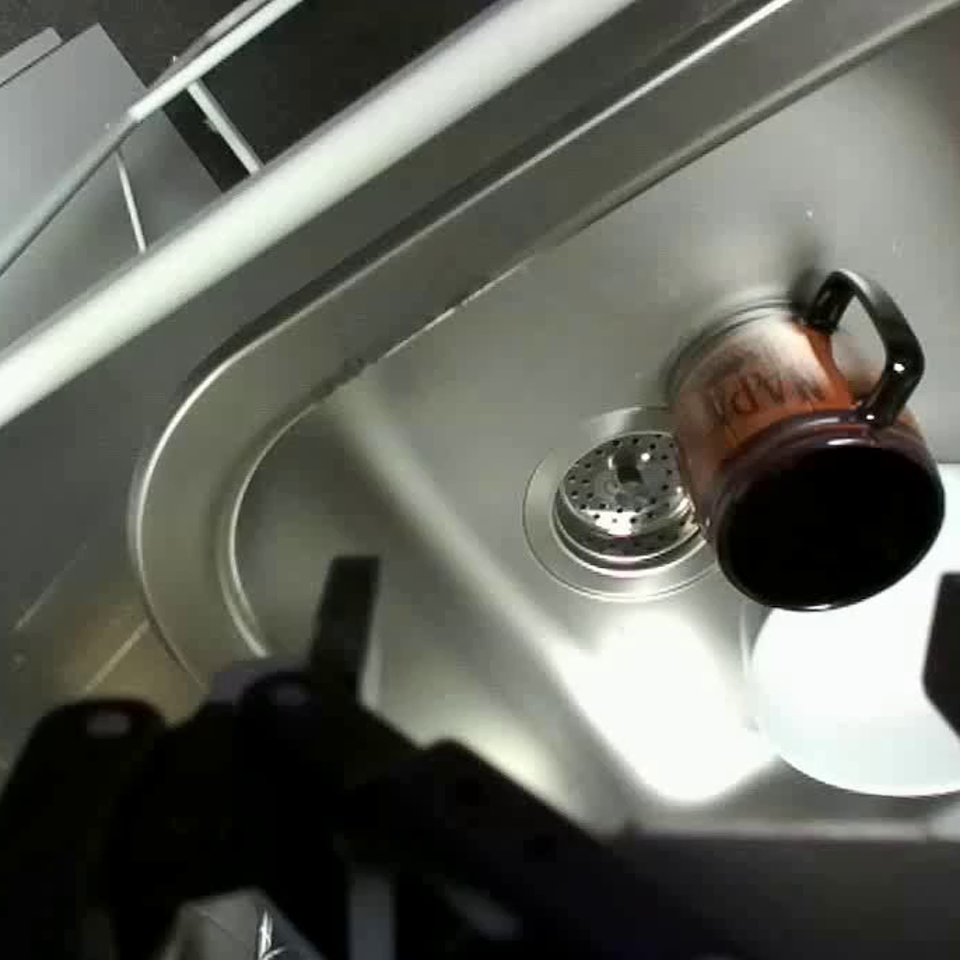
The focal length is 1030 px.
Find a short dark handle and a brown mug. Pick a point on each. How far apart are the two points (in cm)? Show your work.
Short dark handle: pixel (903, 368), depth ≈ 37.7 cm
Brown mug: pixel (809, 470), depth ≈ 39.0 cm
Gap across the image ≈ 4.8 cm
Depth gap = 39.0 − 37.7 = 1.3 cm
Distance = √(gap across the image² + depth gap²) = √(4.8² + 1.3²) = 5.0 cm
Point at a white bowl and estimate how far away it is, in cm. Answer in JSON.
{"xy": [854, 725], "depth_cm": 53.4}
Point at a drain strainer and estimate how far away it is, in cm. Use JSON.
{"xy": [623, 512], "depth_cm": 49.6}
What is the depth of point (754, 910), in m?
0.084
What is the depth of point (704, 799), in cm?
58.1
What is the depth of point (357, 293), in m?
0.281
